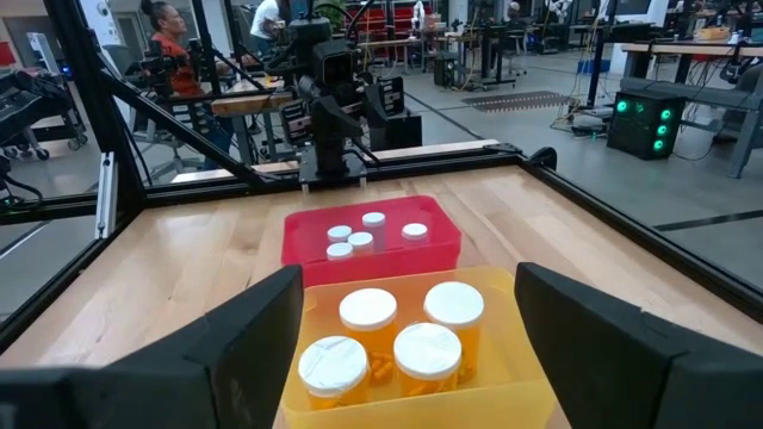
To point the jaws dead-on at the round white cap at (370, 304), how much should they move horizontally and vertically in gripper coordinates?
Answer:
0.019 m to the left; 0.117 m down
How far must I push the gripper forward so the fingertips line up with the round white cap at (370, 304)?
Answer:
0.166 m
